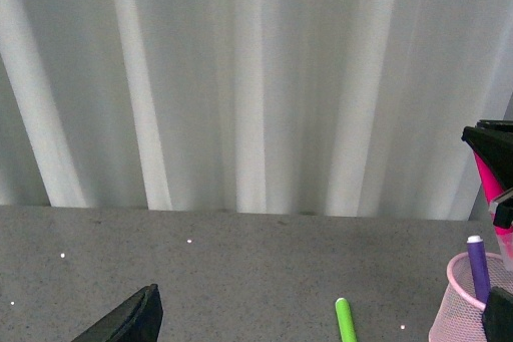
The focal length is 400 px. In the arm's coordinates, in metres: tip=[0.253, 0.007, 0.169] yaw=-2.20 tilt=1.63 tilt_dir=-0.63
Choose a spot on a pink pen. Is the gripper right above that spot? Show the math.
Pink pen: at (508, 245)
Going straight down, the gripper lands: below the picture
Error right in the picture ≈ 0.195 m
Error up in the picture ≈ 0.223 m
Picture right, in the arm's axes = (cos(yaw), sin(yaw)) = (cos(-2.20), sin(-2.20)) = (-0.589, -0.808)
Picture up, in the arm's axes = (-sin(yaw), cos(yaw)) = (0.808, -0.589)
Move = error right × picture right + error up × picture up = 0.195 × (-0.589, -0.808) + 0.223 × (0.808, -0.589) = (0.065, -0.289) m
Target = tip + move = (0.253, 0.007) + (0.065, -0.289) = (0.318, -0.282) m
Distance to move = √(0.065² + (-0.289)²) = 0.296 m
Lined up (within 0.02 m)? 0.296 ≥ 0.02, so no
